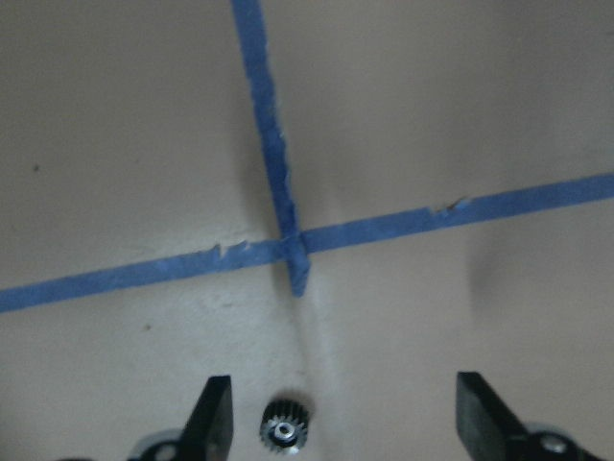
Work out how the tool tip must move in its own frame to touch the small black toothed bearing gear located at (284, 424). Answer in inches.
0.9 in to the left, 1.3 in down, 1.4 in forward

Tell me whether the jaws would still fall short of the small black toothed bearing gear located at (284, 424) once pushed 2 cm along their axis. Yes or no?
Yes

